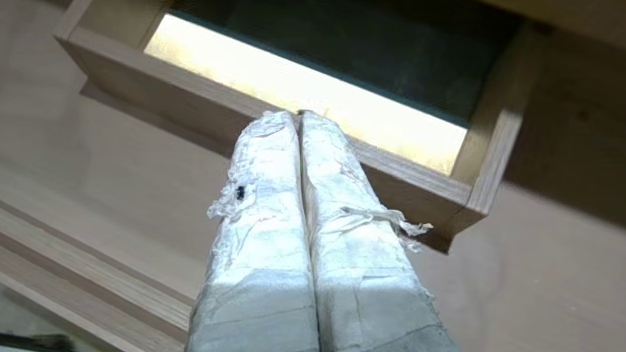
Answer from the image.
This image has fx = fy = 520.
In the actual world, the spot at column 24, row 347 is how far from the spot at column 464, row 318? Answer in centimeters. 42.6
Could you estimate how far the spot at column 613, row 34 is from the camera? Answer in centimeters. 38.3
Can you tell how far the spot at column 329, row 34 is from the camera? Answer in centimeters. 61.2
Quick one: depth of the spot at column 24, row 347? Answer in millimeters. 494
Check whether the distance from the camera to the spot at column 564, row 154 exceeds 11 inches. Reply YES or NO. YES
